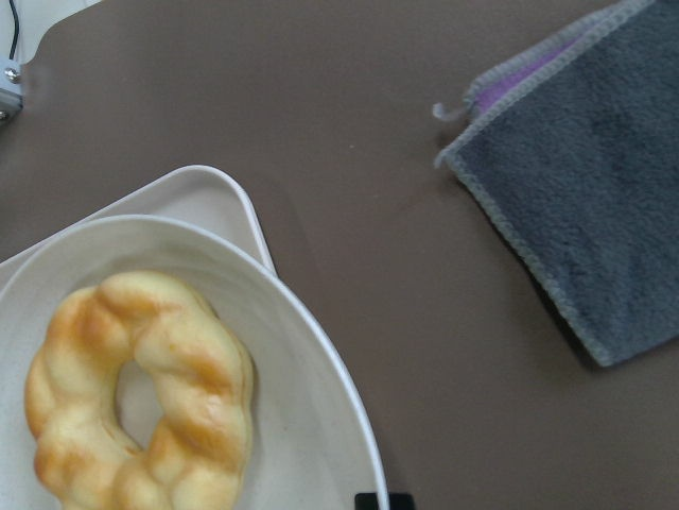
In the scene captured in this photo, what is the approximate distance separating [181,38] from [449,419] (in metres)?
0.249

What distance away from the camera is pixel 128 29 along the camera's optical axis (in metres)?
0.295

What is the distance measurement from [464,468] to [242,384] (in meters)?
0.103

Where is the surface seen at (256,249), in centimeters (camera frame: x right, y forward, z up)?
(-4.3, 25.1, 0.2)

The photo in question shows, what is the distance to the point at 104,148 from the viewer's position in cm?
29.5

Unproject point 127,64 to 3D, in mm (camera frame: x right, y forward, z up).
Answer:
(-127, 293, 113)

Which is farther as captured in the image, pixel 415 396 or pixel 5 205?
pixel 5 205

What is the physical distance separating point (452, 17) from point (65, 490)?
268 mm

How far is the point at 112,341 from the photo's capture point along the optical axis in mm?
208

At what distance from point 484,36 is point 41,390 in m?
0.253

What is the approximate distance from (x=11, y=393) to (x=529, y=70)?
0.281 meters

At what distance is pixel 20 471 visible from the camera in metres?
0.232

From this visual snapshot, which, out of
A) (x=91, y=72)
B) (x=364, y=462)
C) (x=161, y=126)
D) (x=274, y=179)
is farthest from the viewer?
(x=91, y=72)

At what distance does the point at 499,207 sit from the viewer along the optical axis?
0.207 meters

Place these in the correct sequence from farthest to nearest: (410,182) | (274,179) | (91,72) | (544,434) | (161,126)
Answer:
1. (91,72)
2. (161,126)
3. (274,179)
4. (410,182)
5. (544,434)

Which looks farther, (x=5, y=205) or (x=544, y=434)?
(x=5, y=205)

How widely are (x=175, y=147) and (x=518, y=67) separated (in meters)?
0.183

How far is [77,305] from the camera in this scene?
21.5 centimetres

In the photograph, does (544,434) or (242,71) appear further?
(242,71)

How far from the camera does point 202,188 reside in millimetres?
268

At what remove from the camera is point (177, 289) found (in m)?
0.206

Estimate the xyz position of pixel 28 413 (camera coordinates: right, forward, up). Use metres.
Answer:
(-0.140, 0.218, -0.072)

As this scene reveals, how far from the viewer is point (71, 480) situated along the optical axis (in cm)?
20.3
